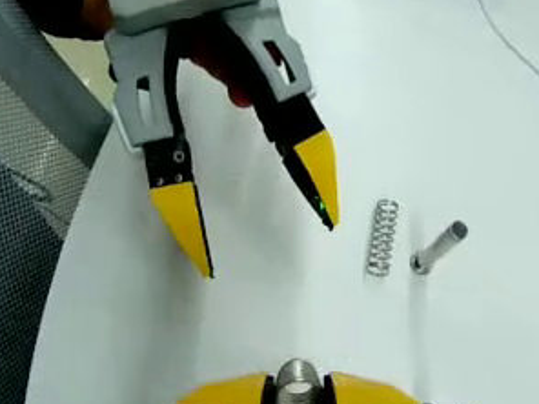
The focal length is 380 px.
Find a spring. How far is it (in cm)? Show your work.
Position in the image: (379, 253)
Endpoints: (376, 276), (388, 198)
Apparent span = sqrt((388 - 376)**2 + (276 - 198)**2) = 79 px
Physical span ~ 5.3 cm
Distance from the camera = focal length * physical span / apparent span = 380 * 5.3 / 79 = 25.5 cm
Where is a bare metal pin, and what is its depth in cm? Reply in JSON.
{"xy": [425, 259], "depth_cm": 23.5}
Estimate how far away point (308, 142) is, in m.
0.186
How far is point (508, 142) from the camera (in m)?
0.317
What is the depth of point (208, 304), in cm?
22.4
